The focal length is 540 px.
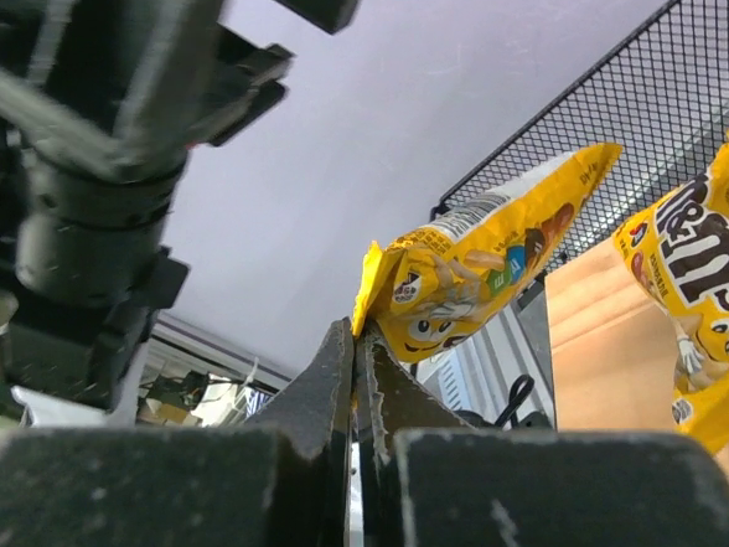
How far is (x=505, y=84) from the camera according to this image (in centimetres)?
53.9

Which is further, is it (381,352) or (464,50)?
(464,50)

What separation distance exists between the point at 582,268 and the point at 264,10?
0.38 meters

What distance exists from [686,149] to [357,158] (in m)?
0.31

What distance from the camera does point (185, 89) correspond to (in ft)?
0.37

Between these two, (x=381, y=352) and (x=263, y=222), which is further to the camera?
(x=263, y=222)

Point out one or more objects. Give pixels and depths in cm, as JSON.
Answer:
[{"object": "plank", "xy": [608, 344], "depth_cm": 25.3}]

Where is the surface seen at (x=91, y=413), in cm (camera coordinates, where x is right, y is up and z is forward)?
(-14.2, -7.3, 27.7)

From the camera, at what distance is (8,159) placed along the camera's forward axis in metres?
0.19

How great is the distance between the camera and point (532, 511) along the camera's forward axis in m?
0.03

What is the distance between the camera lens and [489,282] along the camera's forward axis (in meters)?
0.15

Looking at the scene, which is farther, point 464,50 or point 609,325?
point 464,50

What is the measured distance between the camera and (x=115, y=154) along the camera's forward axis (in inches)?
4.37

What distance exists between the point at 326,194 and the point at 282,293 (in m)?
0.15

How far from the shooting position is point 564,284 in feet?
0.98

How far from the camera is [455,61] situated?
526 millimetres

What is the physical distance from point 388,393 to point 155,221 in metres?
0.15

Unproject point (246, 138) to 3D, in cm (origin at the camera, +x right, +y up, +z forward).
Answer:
(-12.4, 14.2, 56.3)
